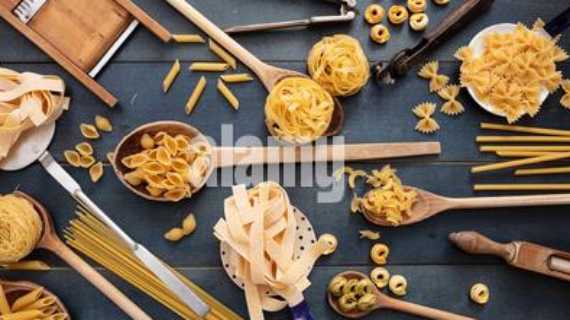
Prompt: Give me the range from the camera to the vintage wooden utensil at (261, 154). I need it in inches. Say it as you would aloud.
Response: Thirty-eight inches

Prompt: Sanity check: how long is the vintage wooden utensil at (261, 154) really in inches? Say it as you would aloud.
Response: Thirteen inches

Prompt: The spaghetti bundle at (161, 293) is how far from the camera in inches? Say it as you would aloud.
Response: Thirty-eight inches

